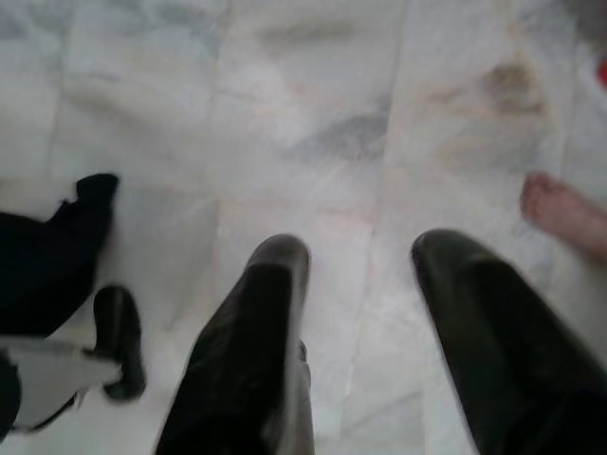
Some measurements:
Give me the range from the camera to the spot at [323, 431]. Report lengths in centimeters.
64.0 cm.

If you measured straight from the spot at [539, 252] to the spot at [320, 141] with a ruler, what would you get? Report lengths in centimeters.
41.7 cm.

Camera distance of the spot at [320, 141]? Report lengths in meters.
0.652 m.

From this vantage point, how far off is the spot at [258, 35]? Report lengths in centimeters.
66.4 cm.

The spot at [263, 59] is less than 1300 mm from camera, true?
Yes.

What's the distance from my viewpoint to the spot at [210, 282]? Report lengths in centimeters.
64.3 cm.

